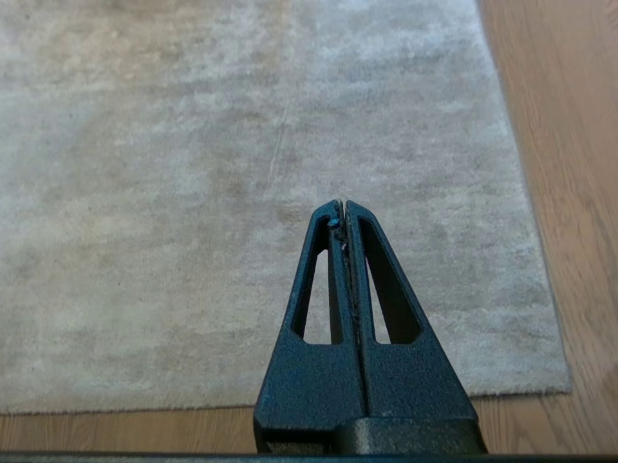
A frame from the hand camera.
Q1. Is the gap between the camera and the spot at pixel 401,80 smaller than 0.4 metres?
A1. nope

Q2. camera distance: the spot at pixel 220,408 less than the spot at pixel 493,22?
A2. yep

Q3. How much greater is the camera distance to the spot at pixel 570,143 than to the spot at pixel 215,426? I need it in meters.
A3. 0.156

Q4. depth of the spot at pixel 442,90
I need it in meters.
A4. 0.869

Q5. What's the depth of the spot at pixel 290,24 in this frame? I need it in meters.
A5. 0.971

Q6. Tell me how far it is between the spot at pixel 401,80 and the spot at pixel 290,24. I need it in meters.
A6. 0.305

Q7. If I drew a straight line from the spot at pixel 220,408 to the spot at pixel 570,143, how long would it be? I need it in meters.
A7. 0.810

